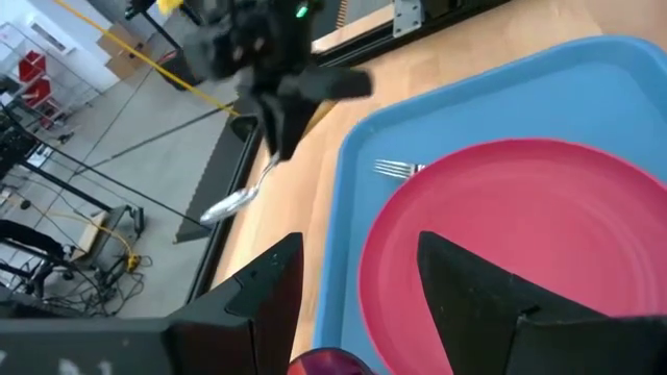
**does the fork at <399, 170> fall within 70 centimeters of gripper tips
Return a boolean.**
True

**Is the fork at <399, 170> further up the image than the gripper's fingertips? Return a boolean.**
True.

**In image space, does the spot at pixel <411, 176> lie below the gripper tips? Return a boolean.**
False.

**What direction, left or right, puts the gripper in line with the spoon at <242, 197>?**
Left.

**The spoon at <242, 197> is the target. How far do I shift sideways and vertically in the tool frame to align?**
Left: 10.6 centimeters, down: 6.8 centimeters.

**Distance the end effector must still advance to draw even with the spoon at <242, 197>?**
22.3 centimeters.

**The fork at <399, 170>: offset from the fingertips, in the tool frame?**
Right: 6.8 centimeters, down: 6.4 centimeters, forward: 30.9 centimeters.

